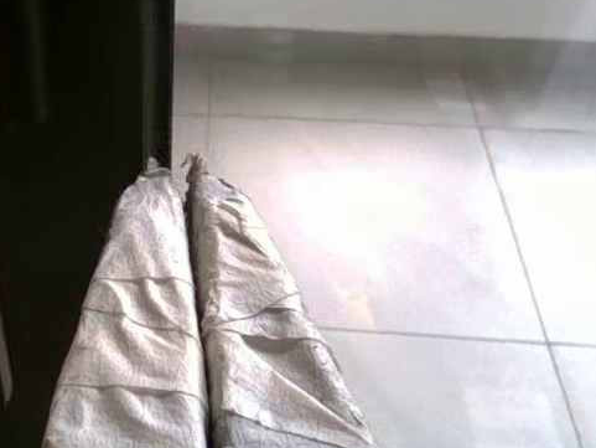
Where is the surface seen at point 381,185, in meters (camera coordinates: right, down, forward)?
(0.156, -0.077, 1.712)

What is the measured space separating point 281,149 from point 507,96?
523 millimetres

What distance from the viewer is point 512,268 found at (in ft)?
5.228

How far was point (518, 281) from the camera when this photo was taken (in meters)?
1.577

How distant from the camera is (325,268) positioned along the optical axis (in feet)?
5.109

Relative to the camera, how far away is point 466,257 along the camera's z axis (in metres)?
1.603

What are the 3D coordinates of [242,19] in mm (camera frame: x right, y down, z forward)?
(-143, -498, 1988)

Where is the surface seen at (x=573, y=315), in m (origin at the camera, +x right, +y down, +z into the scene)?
(0.462, 0.161, 1.531)

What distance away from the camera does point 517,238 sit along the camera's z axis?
1.642 m

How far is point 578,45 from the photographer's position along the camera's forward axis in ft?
6.616

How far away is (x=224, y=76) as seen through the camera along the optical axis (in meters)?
1.899

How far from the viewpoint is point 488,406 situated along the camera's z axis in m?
1.391

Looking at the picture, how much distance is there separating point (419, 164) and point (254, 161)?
1.109 feet

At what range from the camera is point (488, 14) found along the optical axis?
6.469 ft
